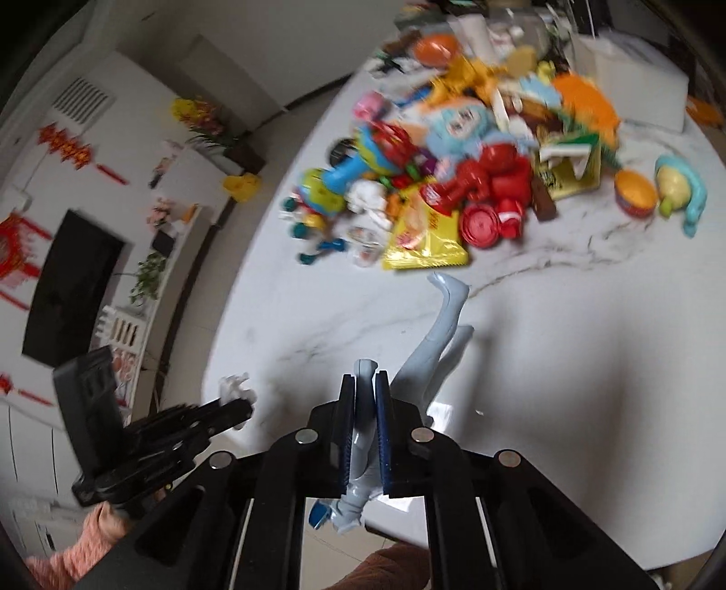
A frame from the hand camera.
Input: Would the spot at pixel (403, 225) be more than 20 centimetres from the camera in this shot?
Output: Yep.
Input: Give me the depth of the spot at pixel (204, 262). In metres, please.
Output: 2.380 metres.
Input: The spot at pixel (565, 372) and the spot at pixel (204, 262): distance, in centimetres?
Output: 286.5 centimetres.
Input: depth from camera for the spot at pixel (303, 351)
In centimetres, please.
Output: 30.6 centimetres.
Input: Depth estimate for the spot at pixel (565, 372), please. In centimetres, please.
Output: 17.0 centimetres.
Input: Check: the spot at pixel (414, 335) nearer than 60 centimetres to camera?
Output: Yep.
